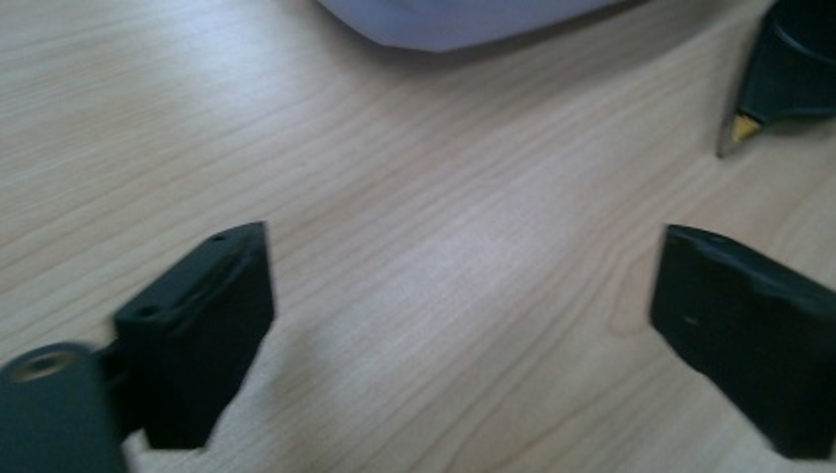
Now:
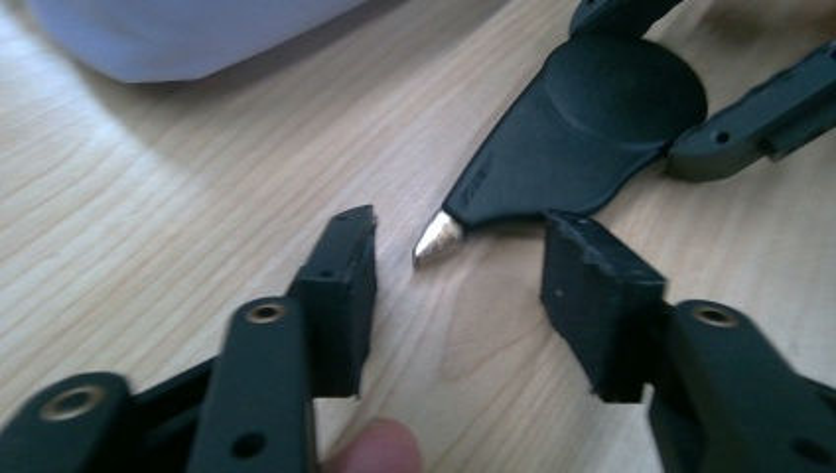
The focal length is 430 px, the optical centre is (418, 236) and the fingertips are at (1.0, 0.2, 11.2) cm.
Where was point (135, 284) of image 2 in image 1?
[364, 200]
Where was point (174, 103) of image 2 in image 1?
[397, 68]
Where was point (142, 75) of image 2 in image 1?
[395, 41]
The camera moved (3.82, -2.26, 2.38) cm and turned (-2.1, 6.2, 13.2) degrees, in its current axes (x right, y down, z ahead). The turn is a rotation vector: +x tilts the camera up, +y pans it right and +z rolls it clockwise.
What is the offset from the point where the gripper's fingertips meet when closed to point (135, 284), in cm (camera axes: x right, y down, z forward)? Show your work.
Same point in image 1: (364, 200)
Lens distortion: small
Without the rotation = (364, 200) rotated by (2.1, -6.2, -13.2) degrees = (307, 202)
Disparity in x = 307 − 135 = 172 px
Pixels from centre = 307 − 418 = -111 px
Depth = (focal length × move right − pixels from centre × move ahead) / disparity = (430 × 3.82 − (-111) × 2.38) / 172 = (1642.6 − (-264.18)) / 172 = 1906.78 / 172 = 11.1 cm
Right of the camera = (x − centre x) × depth / focal length = (135 − 418) × 11.1 / 430 = -7.3 cm
Down from the camera = (y − centre y) × depth / focal length = (284 − 236) × 11.1 / 430 = 1.2 cm
Offset = (right, down, depth) − fingertips = (-7.3, 1.2, 11.1) − (1.0, 0.2, 11.2) = (-8.3, 1.0, -0.1) cm
Would the fingertips close on that exact spot? no
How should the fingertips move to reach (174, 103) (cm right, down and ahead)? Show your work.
Same point in image 1: (397, 68)
Lens distortion: small
Without the rotation = (397, 68) rotated by (2.1, -6.2, -13.2) degrees = (309, 62)
Disparity in x = 309 − 174 = 135 px
Pixels from centre = 309 − 418 = -109 px
Depth = (focal length × move right − pixels from centre × move ahead) / disparity = (430 × 3.82 − (-109) × 2.38) / 135 = (1642.6 − (-259.42)) / 135 = 1902.02 / 135 = 14.1 cm
Right of the camera = (x − centre x) × depth / focal length = (174 − 418) × 14.1 / 430 = -8.0 cm
Down from the camera = (y − centre y) × depth / focal length = (103 − 236) × 14.1 / 430 = -4.4 cm
Offset = (right, down, depth) − fingertips = (-8.0, -4.4, 14.1) − (1.0, 0.2, 11.2) = (-9.0, -4.6, 2.9) cm
Would the fingertips close on that exact spot? no
